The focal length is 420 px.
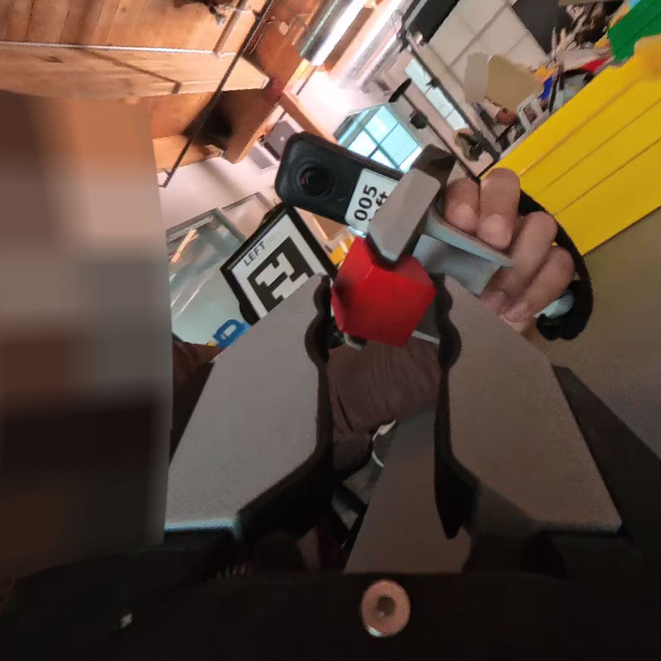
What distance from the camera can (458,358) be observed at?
0.312ft

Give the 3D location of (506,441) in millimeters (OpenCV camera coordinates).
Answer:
(32, 20, 73)

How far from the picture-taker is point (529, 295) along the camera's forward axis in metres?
0.214

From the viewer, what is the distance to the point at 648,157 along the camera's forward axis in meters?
0.306

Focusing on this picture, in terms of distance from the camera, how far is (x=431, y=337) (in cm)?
18.1

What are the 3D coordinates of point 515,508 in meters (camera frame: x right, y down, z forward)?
(0.029, 0.027, 0.062)

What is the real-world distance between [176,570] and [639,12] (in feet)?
4.180

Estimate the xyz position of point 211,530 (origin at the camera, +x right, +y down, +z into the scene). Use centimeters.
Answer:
(-1.7, 2.9, 6.6)

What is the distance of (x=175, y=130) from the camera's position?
5037 mm

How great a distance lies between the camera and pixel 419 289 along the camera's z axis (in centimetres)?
13.4

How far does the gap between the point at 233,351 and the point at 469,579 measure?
0.068 meters

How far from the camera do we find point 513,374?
87 mm

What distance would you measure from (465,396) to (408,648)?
0.152 feet

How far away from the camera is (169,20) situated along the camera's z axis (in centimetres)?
386.5

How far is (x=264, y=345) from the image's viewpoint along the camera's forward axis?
0.335 ft
